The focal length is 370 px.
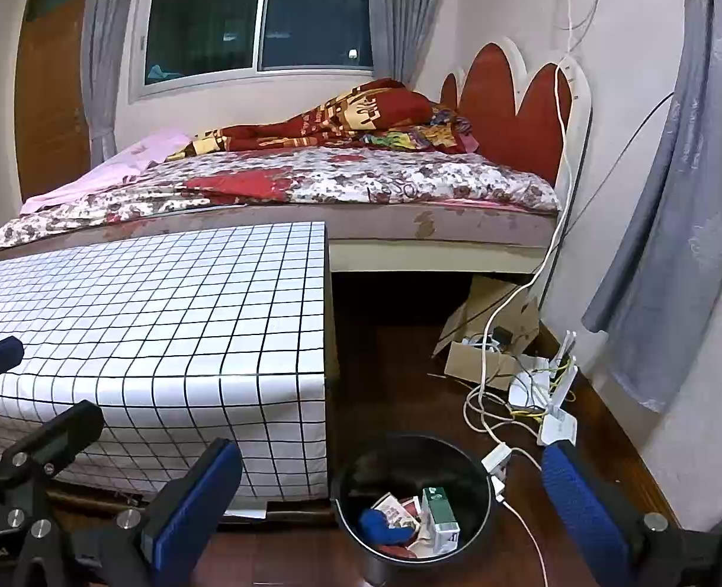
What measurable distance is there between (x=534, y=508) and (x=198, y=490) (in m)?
0.820

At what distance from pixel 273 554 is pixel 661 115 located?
1.296m

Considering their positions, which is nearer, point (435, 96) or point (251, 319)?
point (251, 319)

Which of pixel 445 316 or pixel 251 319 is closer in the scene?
pixel 251 319

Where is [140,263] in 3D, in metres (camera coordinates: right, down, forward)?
(-0.468, -0.075, 0.671)

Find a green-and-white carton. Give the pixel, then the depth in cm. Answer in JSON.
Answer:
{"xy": [441, 514], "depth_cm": 49.3}

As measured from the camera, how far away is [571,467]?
82 millimetres

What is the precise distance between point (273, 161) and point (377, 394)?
2.705 ft

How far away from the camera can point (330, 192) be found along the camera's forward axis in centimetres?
89.5

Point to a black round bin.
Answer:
(370, 556)

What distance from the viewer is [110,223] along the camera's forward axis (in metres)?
0.824

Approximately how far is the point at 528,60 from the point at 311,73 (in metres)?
1.376

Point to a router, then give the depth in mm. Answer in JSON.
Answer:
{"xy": [557, 402], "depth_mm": 853}

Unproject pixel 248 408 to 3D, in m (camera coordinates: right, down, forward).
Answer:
(-0.134, 0.131, 0.397)

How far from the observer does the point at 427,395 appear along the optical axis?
3.152 feet

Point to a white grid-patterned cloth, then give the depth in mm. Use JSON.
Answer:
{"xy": [163, 331], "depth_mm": 465}

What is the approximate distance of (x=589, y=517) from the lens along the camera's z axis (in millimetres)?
68

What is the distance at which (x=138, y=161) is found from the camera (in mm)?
1362

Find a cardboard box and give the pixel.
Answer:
(491, 343)

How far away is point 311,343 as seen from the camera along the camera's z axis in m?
0.439

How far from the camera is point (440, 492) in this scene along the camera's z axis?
0.560 m

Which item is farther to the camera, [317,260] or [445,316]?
[445,316]
